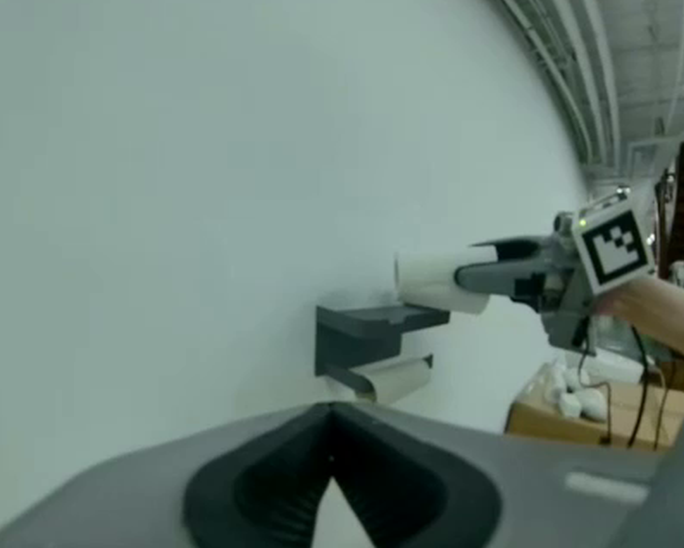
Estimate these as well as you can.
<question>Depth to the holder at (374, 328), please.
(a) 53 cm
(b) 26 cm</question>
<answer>b</answer>
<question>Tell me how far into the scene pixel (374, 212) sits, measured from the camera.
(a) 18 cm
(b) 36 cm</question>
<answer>b</answer>
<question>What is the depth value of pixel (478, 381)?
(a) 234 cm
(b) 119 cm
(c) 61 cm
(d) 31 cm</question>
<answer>c</answer>
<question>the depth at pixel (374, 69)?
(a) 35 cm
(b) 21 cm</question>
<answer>a</answer>
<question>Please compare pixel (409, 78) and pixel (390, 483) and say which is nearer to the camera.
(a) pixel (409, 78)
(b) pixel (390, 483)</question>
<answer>b</answer>
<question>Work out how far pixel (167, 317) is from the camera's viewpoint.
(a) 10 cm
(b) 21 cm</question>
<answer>b</answer>
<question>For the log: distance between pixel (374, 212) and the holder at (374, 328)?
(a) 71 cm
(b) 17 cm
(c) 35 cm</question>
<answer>b</answer>
